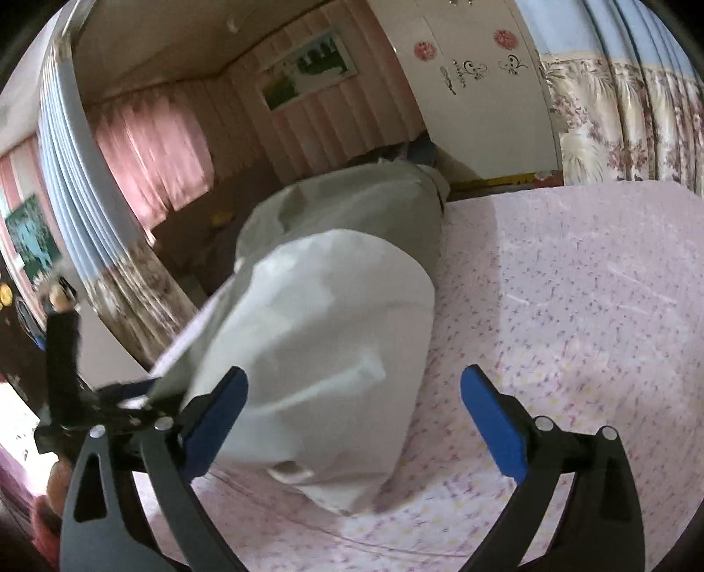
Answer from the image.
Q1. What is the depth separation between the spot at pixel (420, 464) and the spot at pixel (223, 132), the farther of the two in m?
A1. about 2.6 metres

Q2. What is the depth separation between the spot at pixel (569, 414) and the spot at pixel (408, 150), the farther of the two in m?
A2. about 2.0 metres

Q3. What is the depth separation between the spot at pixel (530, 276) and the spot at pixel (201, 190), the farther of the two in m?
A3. about 2.3 metres

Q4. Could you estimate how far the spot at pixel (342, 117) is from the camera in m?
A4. about 2.7 metres

